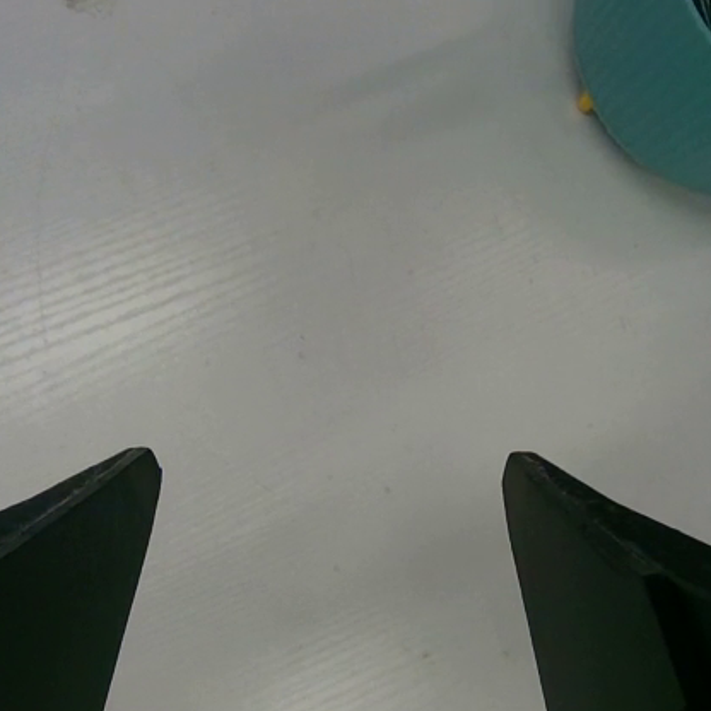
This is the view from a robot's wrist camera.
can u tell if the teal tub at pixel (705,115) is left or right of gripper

Right

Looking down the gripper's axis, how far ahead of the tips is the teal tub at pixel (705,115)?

5.4 inches

